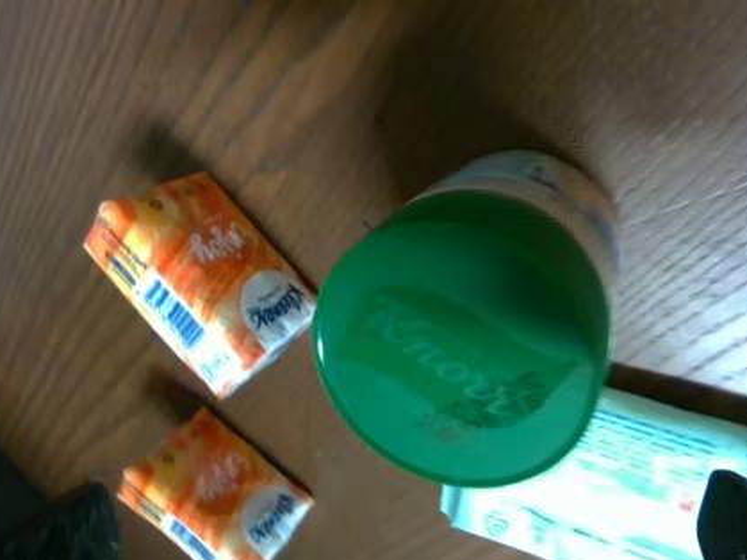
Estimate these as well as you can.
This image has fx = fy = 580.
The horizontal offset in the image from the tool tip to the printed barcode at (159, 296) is 3 inches to the left.
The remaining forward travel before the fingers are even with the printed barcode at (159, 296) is 4 inches.
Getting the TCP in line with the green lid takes 1 inch to the right and 1 inch up.
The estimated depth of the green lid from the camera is 5 inches.
